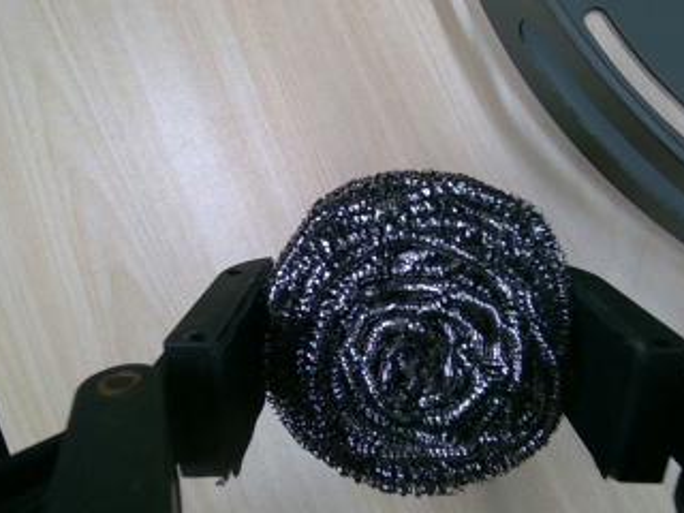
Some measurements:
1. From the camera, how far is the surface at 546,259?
about 6 centimeters
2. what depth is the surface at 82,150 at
about 18 centimeters
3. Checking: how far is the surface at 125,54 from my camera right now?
about 18 centimeters
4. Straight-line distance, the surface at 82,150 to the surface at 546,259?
about 18 centimeters
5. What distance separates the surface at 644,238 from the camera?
about 15 centimeters
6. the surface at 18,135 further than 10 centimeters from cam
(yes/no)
yes
